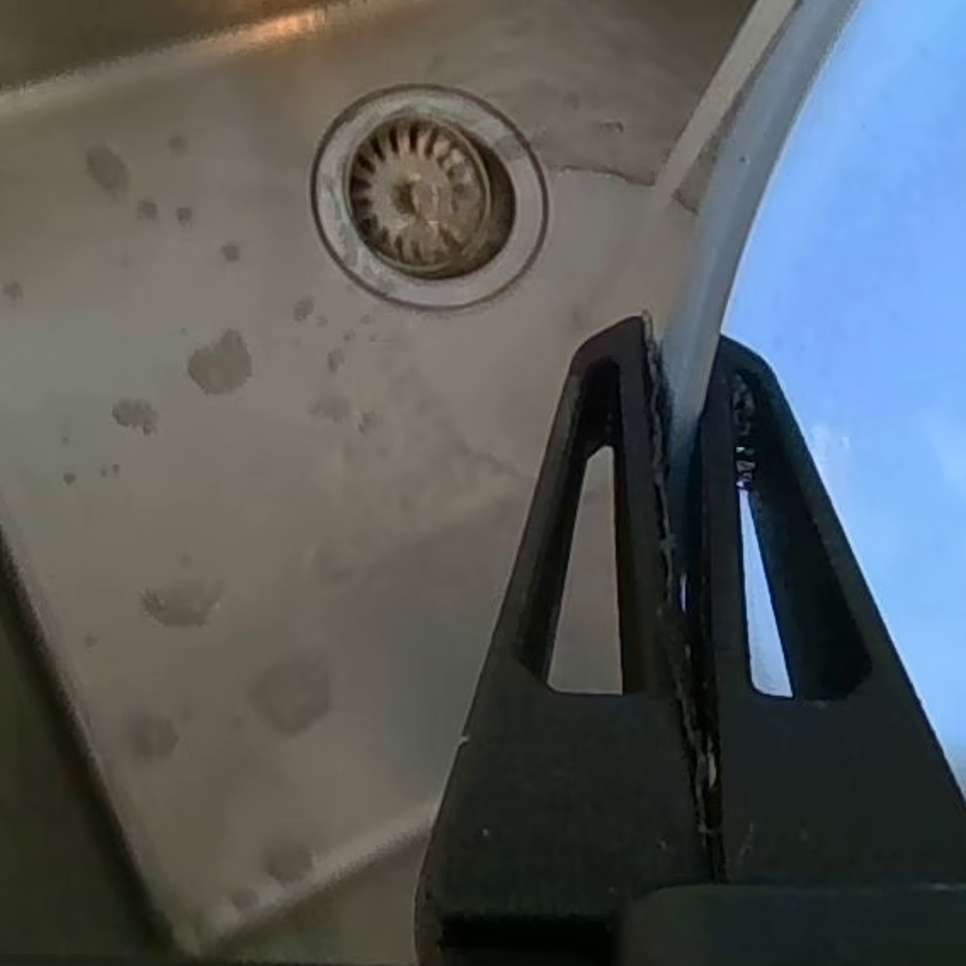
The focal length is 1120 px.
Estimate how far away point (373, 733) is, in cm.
49.7
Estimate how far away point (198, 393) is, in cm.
51.3
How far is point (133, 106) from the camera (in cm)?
53.6
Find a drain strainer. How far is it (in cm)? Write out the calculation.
Pixel: (429, 186)
Opposite edges: (313, 198), (543, 198)
Apparent size = 543 − 313 = 230 px
Physical size ≈ 11.8 cm
Depth = focal length × physical size ÷ apparent size = 1120 × 11.8 ÷ 230 = 57.5 cm
